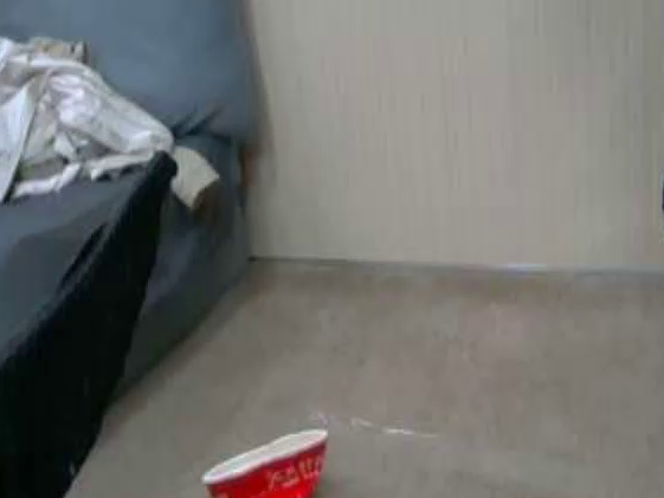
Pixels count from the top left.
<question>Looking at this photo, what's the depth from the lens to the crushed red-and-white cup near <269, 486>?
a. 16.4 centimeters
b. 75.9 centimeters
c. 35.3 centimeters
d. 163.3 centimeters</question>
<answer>b</answer>
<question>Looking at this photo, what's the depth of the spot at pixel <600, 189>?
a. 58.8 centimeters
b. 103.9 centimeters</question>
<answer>b</answer>
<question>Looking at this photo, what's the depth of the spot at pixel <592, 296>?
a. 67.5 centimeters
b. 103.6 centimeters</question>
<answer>b</answer>
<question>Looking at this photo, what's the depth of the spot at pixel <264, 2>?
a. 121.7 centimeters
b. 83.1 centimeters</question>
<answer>a</answer>
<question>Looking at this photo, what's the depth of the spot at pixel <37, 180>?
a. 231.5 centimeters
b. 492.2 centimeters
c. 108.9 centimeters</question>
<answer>c</answer>
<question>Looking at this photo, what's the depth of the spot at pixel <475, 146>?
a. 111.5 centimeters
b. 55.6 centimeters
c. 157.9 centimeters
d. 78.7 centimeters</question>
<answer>a</answer>
